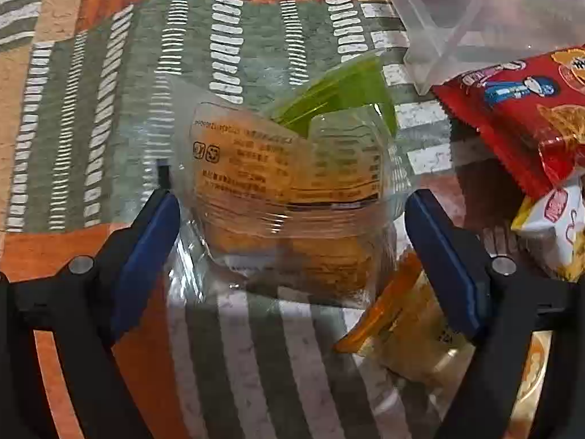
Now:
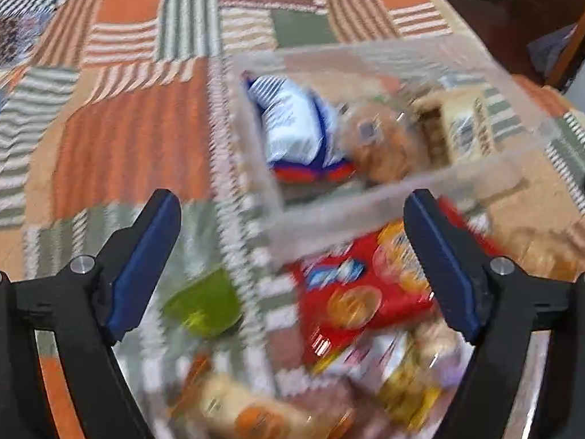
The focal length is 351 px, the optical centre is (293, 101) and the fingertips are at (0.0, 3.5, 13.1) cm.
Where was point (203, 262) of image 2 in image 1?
[319, 66]
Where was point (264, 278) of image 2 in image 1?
[405, 103]
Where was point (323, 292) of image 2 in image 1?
[522, 103]
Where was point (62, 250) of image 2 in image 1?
[88, 62]
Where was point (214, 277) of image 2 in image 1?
[365, 68]
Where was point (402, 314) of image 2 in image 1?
out of view
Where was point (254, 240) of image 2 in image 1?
[383, 55]
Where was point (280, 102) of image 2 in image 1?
out of view
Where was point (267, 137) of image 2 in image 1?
out of view
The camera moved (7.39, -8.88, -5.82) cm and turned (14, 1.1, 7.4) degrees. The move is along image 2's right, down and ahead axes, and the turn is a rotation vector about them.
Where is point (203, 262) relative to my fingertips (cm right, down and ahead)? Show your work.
Match in image 1: (319, 66)
Lens distortion: too large to triangulate
Depth by eye: about 23.1 cm
Right of the camera: about -6.6 cm
Down from the camera: about 11.7 cm
From the fingertips = (right, down, depth) - fingertips = (-6.6, 11.7, 23.1) - (0.0, 3.5, 13.1) = (-6.6, 8.2, 10.0) cm
Between the fingers? no
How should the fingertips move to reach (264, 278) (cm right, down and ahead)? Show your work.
Match in image 1: (405, 103)
Lens distortion: noticeable, but triangulation still works here
Corrected for the turn = (405, 103) rotated by (-14, -1.1, -7.4) degrees = (405, 176)
Shift in x = 405 - 264 = 141 px
Pixels from centre = 405 - 293 = 112 px
Depth = (focal length * move right - pixels from centre * move ahead) / shift = (351 * 7.39 - 112 * (-5.82)) / 141 = (2593.89 - (-651.84)) / 141 = 3245.73 / 141 = 23.0 cm
Right of the camera: about -2.1 cm
Down from the camera: about 12.8 cm
From the fingertips = (right, down, depth) - fingertips = (-2.1, 12.8, 23.0) - (0.0, 3.5, 13.1) = (-2.1, 9.3, 9.9) cm
Between the fingers? no
